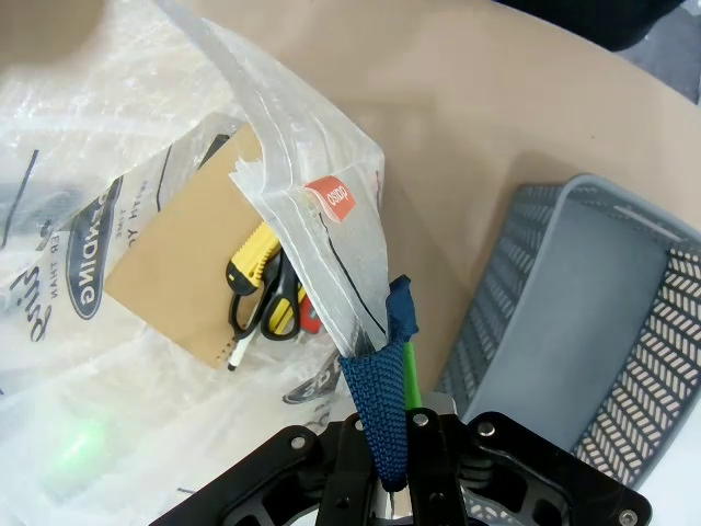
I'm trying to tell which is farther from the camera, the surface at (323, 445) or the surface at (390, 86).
The surface at (390, 86).
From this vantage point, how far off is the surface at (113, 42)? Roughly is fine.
About 34cm.
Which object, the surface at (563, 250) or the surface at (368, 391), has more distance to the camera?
The surface at (563, 250).
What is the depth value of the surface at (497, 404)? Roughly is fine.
About 41cm.
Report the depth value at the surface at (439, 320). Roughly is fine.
About 39cm.
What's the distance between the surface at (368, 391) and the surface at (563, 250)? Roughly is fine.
About 34cm.
